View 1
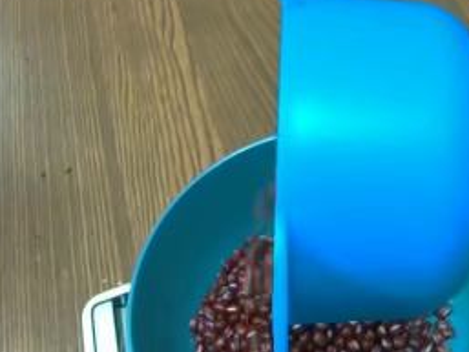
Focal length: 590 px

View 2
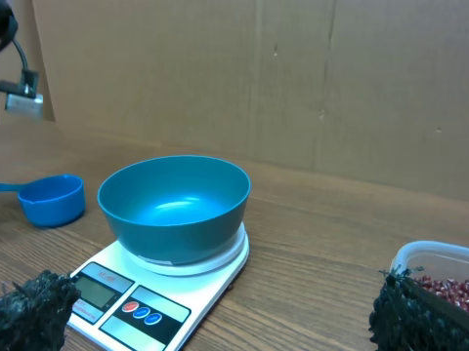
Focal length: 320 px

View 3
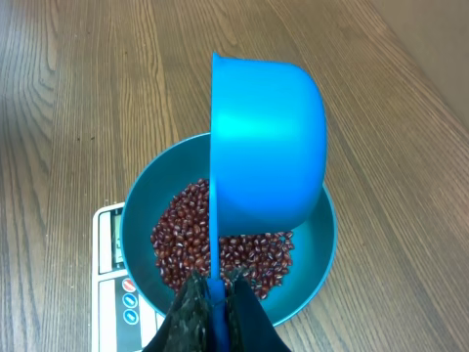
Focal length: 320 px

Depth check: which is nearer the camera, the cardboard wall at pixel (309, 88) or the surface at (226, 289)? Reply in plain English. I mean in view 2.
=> That would be the surface at (226, 289).
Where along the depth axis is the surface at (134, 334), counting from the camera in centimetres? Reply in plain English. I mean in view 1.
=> Somewhere near 25.2 cm.
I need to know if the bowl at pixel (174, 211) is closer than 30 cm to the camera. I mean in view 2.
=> no
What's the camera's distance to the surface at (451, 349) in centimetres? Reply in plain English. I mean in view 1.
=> Close to 27.4 cm.
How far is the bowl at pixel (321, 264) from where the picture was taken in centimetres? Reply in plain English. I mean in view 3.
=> About 23.8 cm from the camera.
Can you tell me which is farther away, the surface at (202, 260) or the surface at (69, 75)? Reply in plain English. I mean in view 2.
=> Looks like the surface at (69, 75).
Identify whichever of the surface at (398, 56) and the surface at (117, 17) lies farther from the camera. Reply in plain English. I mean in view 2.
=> That's the surface at (117, 17).
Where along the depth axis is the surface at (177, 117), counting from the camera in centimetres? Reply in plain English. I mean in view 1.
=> Somewhere near 44.9 cm.
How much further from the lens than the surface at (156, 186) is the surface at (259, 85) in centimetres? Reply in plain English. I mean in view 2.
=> About 21.4 cm.
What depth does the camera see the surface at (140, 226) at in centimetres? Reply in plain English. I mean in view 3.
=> I'd estimate 26.9 cm.
